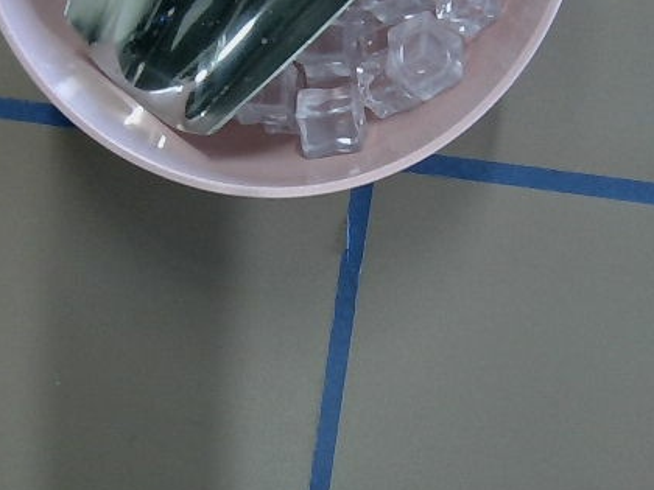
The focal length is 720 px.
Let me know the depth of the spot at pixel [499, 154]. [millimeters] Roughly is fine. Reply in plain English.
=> Somewhere near 334 mm.
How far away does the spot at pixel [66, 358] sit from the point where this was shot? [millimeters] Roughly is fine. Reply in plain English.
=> Approximately 348 mm.
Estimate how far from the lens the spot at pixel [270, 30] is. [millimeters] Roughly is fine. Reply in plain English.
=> Looks like 253 mm.
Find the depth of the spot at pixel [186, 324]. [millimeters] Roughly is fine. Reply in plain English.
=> 346 mm.
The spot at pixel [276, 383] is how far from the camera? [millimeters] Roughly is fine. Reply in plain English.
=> The depth is 348 mm.
